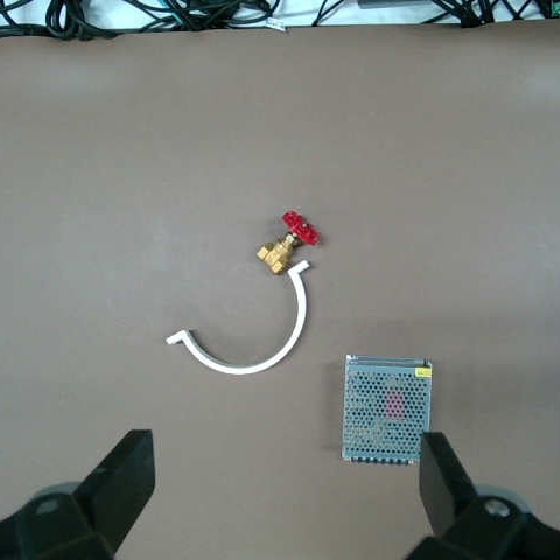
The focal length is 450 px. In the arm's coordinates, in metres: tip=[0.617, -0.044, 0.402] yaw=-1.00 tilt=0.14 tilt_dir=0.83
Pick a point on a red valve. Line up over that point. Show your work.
Red valve: pixel (294, 221)
Spot straight below the gripper: (319, 348)
Offset right in the picture ~ -0.026 m
Offset up in the picture ~ 0.154 m
Picture right, in the arm's axes = (cos(yaw), sin(yaw)) = (cos(-1.00), sin(-1.00)) = (0.540, -0.841)
Picture up, in the arm's axes = (-sin(yaw), cos(yaw)) = (0.841, 0.540)
Move = offset right * picture right + offset up * picture up = -0.026 * (0.540, -0.841) + 0.154 * (0.841, 0.540) = (0.115, 0.105) m
Goal = tip + move = (0.617, -0.044) + (0.115, 0.105) = (0.732, 0.061) m
Distance to move = sqrt(0.115**2 + 0.105**2) = 0.156 m
Lined up before the move (within 0.02 m)? 0.156 >= 0.02, so no
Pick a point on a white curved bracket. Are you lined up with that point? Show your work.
White curved bracket: pixel (294, 273)
Spot straight below the gripper: (319, 348)
Offset right in the picture ~ -0.028 m
Offset up in the picture ~ 0.093 m
Picture right, in the arm's axes = (cos(yaw), sin(yaw)) = (cos(-1.00), sin(-1.00)) = (0.540, -0.841)
Picture up, in the arm's axes = (-sin(yaw), cos(yaw)) = (0.841, 0.540)
Move = offset right * picture right + offset up * picture up = -0.028 * (0.540, -0.841) + 0.093 * (0.841, 0.540) = (0.063, 0.074) m
Goal = tip + move = (0.617, -0.044) + (0.063, 0.074) = (0.680, 0.030) m
Distance to move = sqrt(0.063**2 + 0.074**2) = 0.097 m
Lined up (within 0.02 m)? 0.097 >= 0.02, so no
